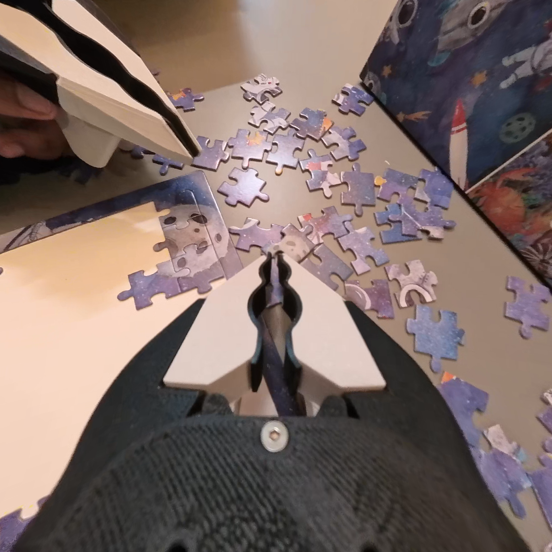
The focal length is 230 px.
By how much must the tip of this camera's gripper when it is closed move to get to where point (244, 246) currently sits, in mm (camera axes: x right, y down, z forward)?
(-23, -7, 20)

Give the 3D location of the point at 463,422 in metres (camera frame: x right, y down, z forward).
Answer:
(0.112, 0.087, 0.138)

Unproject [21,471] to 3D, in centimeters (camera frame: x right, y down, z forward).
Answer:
(-14.2, 10.9, 13.0)

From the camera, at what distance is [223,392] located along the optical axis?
65mm

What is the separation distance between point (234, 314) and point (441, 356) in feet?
0.467

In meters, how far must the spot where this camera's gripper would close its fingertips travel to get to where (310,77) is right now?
0.199

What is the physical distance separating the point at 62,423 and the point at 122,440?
0.134 m

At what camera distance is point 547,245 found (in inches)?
6.16

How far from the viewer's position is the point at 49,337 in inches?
5.98

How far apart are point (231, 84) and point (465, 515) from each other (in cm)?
30.3

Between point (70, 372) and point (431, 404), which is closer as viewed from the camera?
point (431, 404)

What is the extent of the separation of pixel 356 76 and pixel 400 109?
0.065 m

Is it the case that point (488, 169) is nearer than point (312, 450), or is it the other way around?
point (312, 450)

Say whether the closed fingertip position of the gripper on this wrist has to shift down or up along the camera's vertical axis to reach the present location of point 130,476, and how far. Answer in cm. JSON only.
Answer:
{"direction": "down", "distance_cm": 5.3}

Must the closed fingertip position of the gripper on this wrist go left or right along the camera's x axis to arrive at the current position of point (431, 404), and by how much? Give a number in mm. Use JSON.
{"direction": "right", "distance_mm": 40}

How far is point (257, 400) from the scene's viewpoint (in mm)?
141

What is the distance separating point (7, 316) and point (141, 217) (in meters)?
0.108

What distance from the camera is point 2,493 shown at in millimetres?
126

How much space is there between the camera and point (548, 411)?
0.457ft

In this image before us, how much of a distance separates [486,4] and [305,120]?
127 mm

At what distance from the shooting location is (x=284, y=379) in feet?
0.476

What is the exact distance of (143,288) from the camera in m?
0.162

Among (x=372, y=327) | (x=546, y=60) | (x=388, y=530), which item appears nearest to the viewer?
(x=388, y=530)

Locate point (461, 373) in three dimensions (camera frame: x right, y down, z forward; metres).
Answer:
(0.118, 0.062, 0.147)

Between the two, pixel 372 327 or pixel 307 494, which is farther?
pixel 372 327

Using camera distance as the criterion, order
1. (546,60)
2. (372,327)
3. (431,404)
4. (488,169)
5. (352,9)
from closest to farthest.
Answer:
(431,404) → (372,327) → (546,60) → (488,169) → (352,9)

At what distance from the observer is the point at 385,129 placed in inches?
8.21
